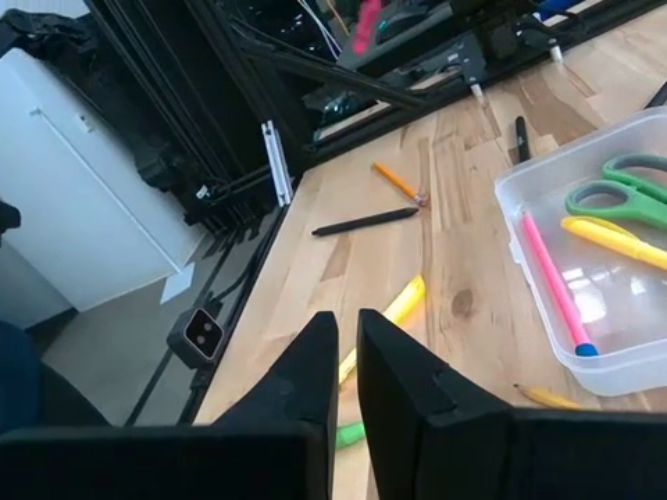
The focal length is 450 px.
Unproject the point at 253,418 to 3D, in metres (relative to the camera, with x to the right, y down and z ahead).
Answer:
(-0.010, 0.022, 0.058)

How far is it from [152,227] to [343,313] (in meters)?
3.137

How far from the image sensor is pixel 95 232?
3.196 m

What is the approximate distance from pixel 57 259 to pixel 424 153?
11.762ft

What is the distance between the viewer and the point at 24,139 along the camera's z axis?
9.330ft

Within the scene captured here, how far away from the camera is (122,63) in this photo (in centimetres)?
275.8

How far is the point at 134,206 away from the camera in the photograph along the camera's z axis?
314.9 cm

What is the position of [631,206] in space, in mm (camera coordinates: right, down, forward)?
(204, -30, 322)

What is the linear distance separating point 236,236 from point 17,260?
71.09 inches

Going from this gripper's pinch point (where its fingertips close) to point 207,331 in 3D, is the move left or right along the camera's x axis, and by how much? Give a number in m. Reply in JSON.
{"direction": "left", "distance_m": 0.133}

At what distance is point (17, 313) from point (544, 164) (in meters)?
4.445

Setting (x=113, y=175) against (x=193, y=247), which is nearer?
(x=113, y=175)

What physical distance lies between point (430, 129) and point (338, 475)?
0.510 metres

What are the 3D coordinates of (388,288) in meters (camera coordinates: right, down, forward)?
(0.049, 0.035, 0.416)

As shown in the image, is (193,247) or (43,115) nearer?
(43,115)

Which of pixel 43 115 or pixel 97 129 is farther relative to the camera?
pixel 97 129

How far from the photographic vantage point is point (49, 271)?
3446 millimetres

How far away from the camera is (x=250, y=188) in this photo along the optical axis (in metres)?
0.866

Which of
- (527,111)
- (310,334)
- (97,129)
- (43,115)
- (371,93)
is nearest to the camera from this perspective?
(310,334)

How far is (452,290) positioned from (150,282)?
3483 mm

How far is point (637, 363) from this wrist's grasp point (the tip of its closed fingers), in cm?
18.0

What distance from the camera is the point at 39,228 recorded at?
10.554 ft

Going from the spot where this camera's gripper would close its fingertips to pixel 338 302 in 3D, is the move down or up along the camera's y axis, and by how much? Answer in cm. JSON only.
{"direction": "down", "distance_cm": 3.1}

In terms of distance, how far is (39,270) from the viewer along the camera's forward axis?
11.296ft

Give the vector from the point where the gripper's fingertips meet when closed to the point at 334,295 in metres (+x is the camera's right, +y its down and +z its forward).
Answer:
(-0.003, 0.026, 0.341)

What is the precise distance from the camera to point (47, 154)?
2.889m

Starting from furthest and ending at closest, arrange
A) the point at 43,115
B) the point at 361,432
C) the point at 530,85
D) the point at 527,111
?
the point at 43,115, the point at 530,85, the point at 527,111, the point at 361,432
